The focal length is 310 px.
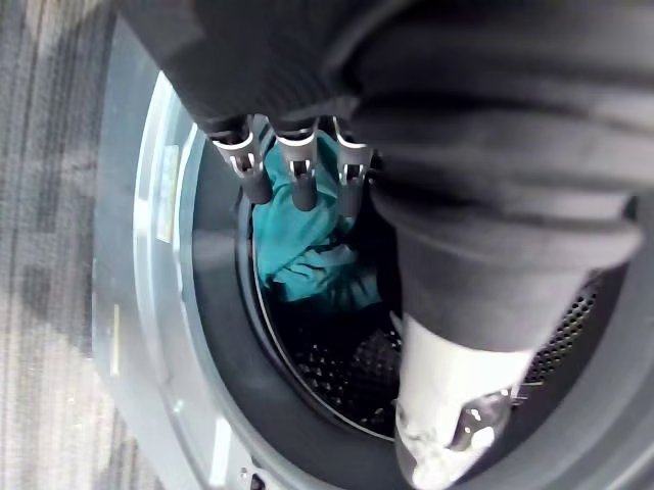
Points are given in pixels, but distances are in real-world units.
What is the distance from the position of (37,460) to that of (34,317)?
247 millimetres

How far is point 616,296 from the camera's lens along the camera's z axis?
0.364ft

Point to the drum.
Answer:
[336, 379]

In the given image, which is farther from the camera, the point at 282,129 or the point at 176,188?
the point at 176,188

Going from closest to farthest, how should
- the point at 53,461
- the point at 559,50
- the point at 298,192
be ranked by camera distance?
1. the point at 559,50
2. the point at 298,192
3. the point at 53,461

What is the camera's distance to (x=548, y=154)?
1.87 inches

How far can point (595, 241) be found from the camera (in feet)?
0.172

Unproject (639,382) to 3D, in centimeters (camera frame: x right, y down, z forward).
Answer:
(10.7, 4.5, 10.7)

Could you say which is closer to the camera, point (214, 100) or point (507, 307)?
point (507, 307)

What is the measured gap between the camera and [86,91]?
17.56 inches

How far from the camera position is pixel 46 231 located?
44.3 cm

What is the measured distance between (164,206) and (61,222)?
14.16 inches

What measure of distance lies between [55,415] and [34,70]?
1.696 feet

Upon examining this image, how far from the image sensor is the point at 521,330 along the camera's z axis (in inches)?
2.48

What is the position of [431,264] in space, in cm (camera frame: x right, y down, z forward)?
(2.0, 0.2, 6.2)

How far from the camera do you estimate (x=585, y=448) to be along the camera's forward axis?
0.114m

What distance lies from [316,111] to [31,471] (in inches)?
29.10

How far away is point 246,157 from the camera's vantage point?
138mm
